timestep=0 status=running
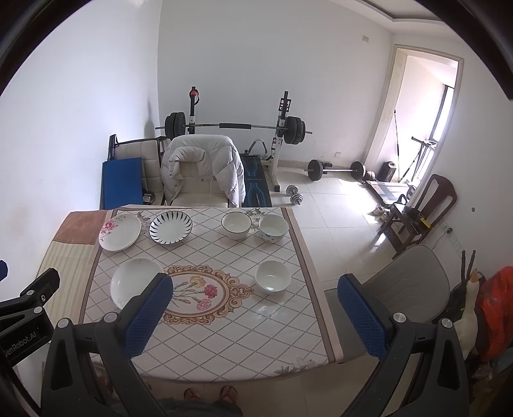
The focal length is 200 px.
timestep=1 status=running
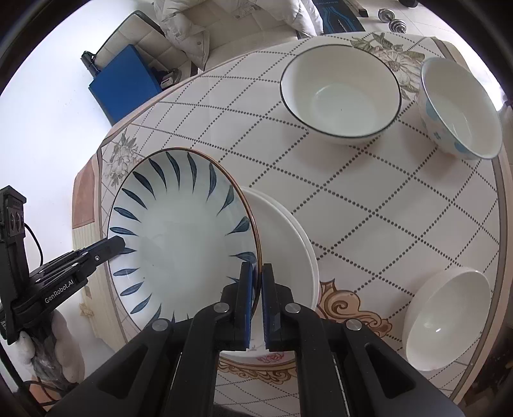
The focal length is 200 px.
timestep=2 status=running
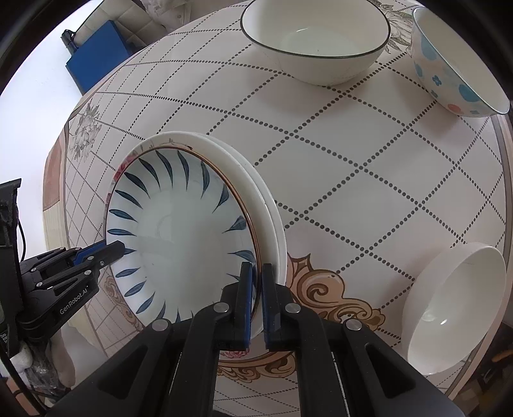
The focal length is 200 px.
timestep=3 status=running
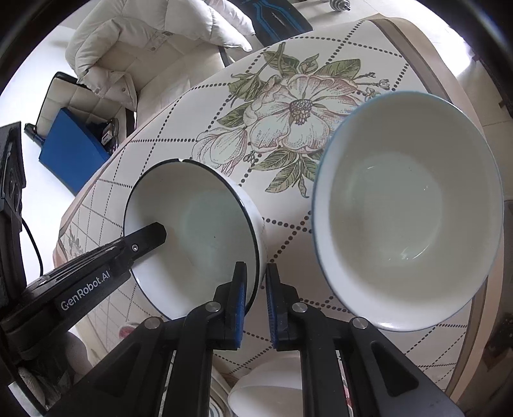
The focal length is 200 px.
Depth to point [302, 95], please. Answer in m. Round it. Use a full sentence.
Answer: In this image, the depth of point [302, 95] is roughly 0.13 m.
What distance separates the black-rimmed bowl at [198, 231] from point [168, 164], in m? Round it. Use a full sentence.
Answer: From the black-rimmed bowl at [198, 231] to point [168, 164] it is 0.07 m.
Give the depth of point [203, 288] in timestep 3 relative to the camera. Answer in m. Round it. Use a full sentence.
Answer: Looking through the camera, point [203, 288] in timestep 3 is about 0.16 m away.
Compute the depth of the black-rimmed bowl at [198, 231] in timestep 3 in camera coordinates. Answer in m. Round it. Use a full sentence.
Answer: From the lens, the black-rimmed bowl at [198, 231] in timestep 3 is about 0.16 m away.
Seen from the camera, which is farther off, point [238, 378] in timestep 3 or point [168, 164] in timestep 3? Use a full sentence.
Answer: Of point [238, 378] in timestep 3 and point [168, 164] in timestep 3, the more remote from the camera is point [238, 378] in timestep 3.
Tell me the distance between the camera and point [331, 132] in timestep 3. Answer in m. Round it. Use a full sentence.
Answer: Point [331, 132] in timestep 3 lies at roughly 0.13 m from the camera.
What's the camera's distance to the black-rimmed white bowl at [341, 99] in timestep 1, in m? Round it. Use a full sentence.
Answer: The black-rimmed white bowl at [341, 99] in timestep 1 is at a depth of 0.19 m.
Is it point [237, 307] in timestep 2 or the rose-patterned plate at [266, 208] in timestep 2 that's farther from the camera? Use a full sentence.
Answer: From the camera's viewpoint, the farther of point [237, 307] in timestep 2 and the rose-patterned plate at [266, 208] in timestep 2 is the rose-patterned plate at [266, 208] in timestep 2.
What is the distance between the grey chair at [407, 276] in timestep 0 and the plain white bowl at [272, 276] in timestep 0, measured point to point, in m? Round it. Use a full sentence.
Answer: The straight-line distance between the grey chair at [407, 276] in timestep 0 and the plain white bowl at [272, 276] in timestep 0 is 0.68 m.
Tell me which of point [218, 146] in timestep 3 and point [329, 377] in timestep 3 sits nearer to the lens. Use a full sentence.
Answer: In the depth comparison of point [218, 146] in timestep 3 and point [329, 377] in timestep 3, the closer one is point [329, 377] in timestep 3.
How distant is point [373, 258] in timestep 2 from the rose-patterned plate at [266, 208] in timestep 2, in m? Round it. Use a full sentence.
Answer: Going straight from the rose-patterned plate at [266, 208] in timestep 2 to point [373, 258] in timestep 2 covers 0.10 m.
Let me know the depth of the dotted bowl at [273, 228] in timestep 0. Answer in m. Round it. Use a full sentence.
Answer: The depth of the dotted bowl at [273, 228] in timestep 0 is 0.80 m.
